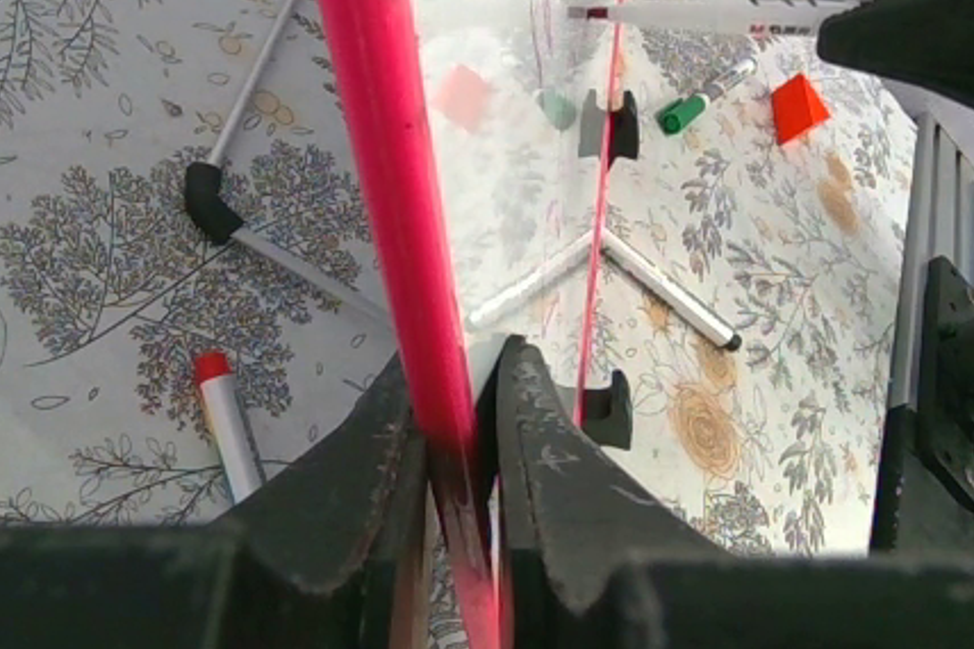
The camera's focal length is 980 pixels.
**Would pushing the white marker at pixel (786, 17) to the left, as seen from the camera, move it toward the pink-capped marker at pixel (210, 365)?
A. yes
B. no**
A

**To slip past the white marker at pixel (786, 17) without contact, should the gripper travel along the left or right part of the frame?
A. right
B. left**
B

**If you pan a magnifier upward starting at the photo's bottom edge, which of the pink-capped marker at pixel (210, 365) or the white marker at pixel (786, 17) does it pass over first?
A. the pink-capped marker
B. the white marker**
A

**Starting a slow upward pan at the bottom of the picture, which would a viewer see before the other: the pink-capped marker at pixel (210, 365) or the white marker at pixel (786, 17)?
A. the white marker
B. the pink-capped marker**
B

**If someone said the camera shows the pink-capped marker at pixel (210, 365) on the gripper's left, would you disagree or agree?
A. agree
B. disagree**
A

